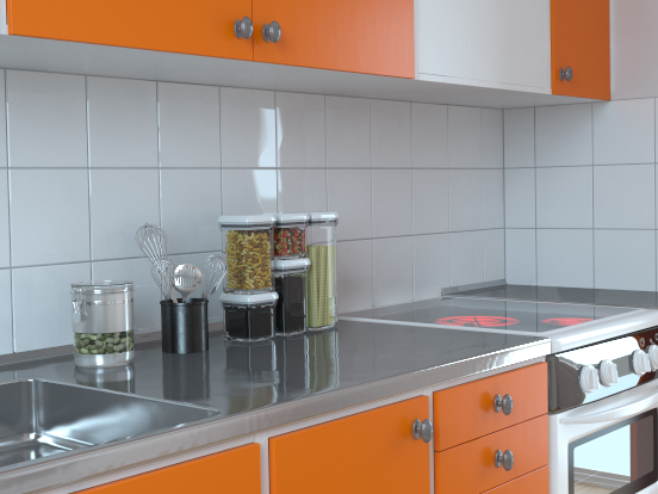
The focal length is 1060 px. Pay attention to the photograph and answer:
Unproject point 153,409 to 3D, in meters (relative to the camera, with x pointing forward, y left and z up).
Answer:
(1.60, 0.27, -0.25)

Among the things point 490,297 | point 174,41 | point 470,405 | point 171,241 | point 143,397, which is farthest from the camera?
point 490,297

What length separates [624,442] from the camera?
2.47 m

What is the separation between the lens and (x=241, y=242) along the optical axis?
2.16 m

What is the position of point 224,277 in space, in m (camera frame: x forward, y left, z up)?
(2.20, 0.22, -0.06)

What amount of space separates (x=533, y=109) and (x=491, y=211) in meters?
0.34

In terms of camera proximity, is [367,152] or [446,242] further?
[446,242]

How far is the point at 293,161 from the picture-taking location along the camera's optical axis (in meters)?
2.57

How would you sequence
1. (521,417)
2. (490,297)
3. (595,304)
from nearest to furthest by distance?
(521,417), (595,304), (490,297)

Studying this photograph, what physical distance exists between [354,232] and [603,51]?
36.7 inches

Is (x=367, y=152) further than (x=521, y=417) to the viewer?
Yes

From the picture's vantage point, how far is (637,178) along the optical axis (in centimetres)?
306

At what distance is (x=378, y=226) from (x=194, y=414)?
1374 millimetres

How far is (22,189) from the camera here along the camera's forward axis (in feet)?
6.45

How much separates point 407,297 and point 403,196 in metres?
0.28

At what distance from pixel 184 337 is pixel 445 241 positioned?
1242 millimetres

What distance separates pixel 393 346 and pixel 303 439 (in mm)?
536

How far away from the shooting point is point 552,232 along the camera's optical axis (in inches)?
128

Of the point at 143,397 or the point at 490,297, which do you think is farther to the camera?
the point at 490,297

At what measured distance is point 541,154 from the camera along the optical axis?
325 centimetres

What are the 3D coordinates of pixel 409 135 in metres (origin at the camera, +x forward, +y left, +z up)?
(2.94, -0.22, 0.31)

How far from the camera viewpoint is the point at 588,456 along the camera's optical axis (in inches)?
91.5

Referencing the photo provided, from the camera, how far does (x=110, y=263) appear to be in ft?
7.01
